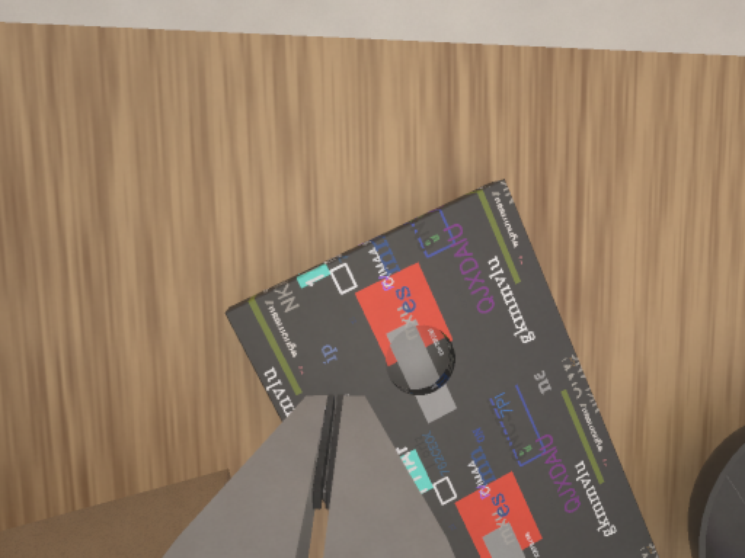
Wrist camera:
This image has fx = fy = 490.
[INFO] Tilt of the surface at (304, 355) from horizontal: 0 deg
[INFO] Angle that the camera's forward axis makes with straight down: 11 deg
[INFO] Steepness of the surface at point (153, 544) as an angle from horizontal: 90 deg
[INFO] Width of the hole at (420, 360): 0.03 metres
